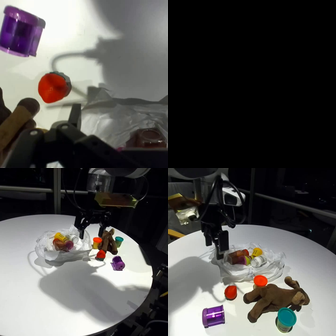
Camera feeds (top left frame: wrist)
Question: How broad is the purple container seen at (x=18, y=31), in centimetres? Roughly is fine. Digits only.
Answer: 6

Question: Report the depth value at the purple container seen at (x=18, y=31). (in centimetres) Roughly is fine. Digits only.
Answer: 24

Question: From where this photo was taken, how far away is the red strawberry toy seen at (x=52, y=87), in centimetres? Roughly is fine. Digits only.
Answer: 26

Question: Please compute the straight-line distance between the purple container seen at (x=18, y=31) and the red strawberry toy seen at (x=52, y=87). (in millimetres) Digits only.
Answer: 90

